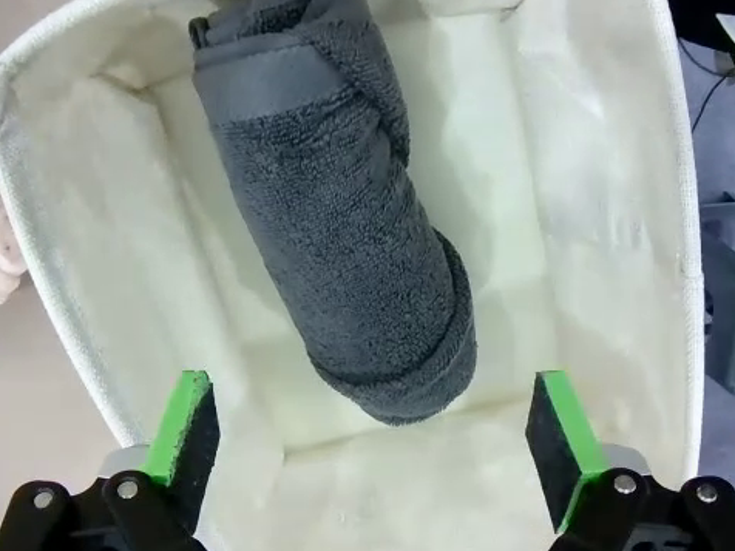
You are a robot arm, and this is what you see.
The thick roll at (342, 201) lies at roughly 0.202 meters from the camera.
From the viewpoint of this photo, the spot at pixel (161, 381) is 0.228 meters away.
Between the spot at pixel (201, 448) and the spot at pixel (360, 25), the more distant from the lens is the spot at pixel (360, 25).
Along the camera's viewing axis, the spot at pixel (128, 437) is 0.194 meters out.
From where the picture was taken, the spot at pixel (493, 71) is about 0.258 meters away.
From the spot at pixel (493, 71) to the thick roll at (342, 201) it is 0.116 meters.
